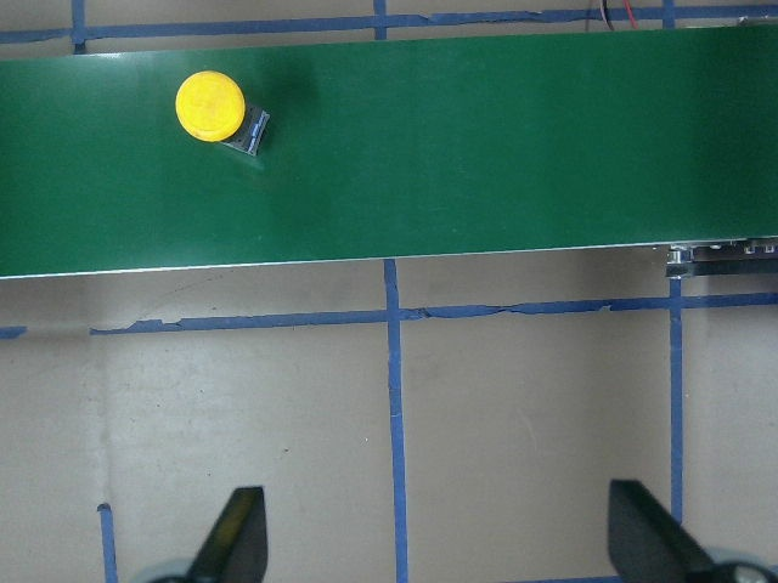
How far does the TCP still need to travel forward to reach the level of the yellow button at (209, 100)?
21.4 centimeters forward.
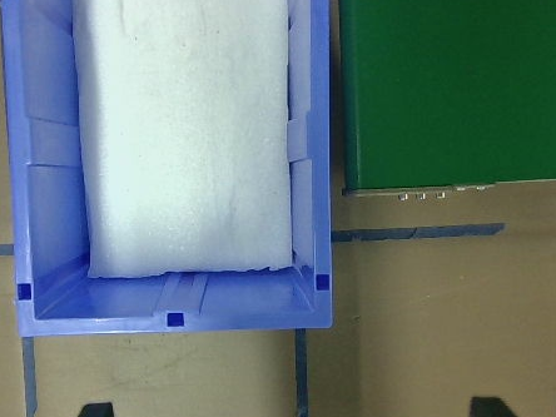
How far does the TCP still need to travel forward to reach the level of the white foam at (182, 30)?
32.6 centimeters forward.
